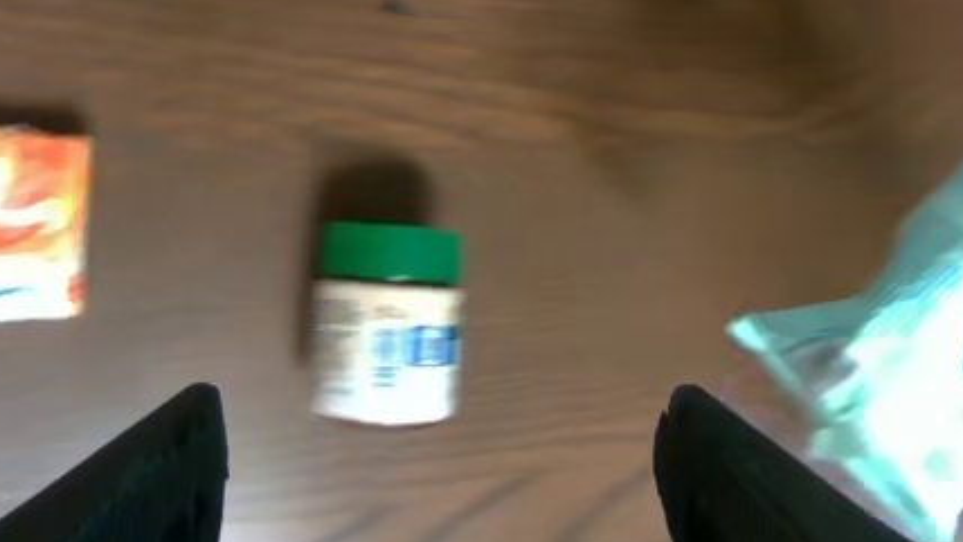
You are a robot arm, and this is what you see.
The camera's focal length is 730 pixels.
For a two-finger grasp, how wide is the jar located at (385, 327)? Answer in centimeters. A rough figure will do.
6 centimeters.

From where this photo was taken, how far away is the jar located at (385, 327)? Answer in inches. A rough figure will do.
12 inches.

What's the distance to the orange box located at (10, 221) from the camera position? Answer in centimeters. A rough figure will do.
28 centimeters.

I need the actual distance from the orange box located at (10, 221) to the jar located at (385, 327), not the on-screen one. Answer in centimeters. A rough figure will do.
15 centimeters.

